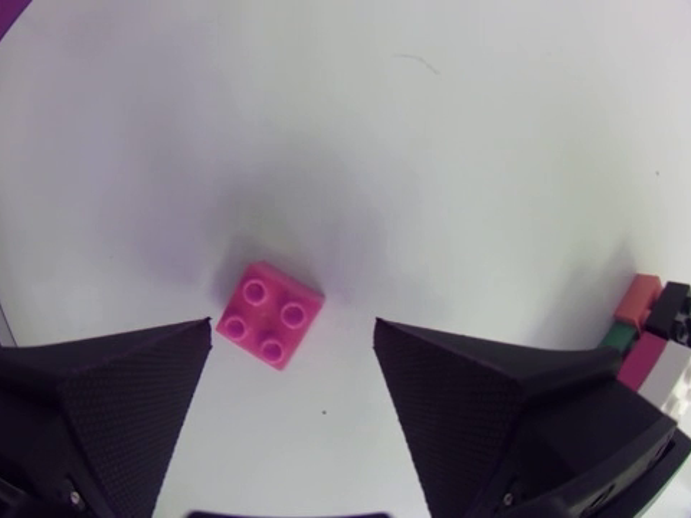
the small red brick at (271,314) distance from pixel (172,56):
14.4 centimeters
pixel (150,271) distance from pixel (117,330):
4.1 centimeters
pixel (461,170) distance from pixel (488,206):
2.0 centimeters
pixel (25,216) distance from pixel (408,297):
23.7 centimeters
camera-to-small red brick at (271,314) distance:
11.9 centimeters
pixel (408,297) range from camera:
13.6 centimeters
